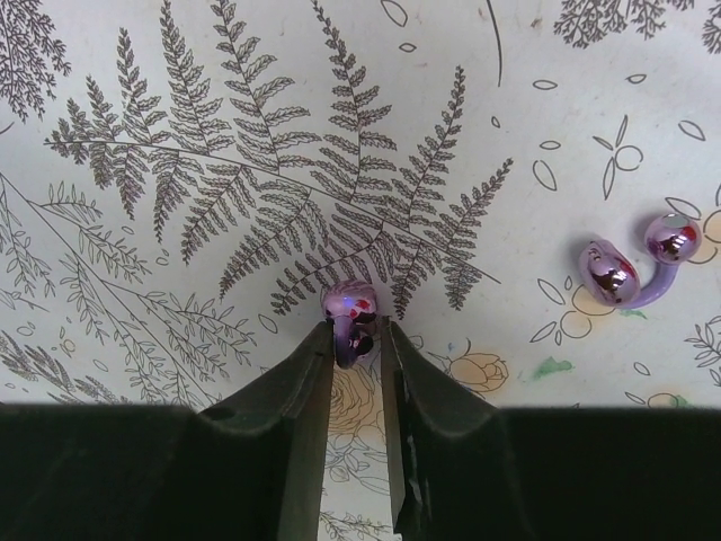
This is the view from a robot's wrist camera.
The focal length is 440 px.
1. Looking at this photo, what's the depth of the spot at pixel (702, 325)? Give it in centimetres. Format: JSON
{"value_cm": 12.8}
2. How far away does the spot at pixel (425, 63) sit from the point where this was shot? Give it in centimetres. Format: JSON
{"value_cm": 11.9}
3. Give me the depth of the spot at pixel (59, 17). Give it in centimetres. Format: JSON
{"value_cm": 13.8}
4. Work out how far the spot at pixel (695, 329) is from the camera's viewpoint. Give it in centimetres. Format: JSON
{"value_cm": 12.9}
5. Where along the depth axis is the spot at pixel (79, 124), counting from the camera? Give it in centimetres. Format: JSON
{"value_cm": 15.1}
